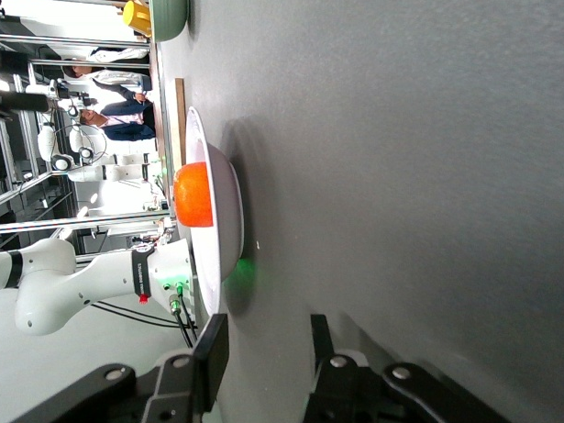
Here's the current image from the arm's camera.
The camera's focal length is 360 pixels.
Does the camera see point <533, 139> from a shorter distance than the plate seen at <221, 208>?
Yes.
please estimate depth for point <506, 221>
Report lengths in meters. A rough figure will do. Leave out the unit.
0.09
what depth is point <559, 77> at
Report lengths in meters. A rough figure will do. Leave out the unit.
0.07
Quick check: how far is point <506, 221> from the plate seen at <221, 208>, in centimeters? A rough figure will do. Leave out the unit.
23
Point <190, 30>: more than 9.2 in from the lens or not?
Yes.
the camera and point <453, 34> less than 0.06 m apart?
No.
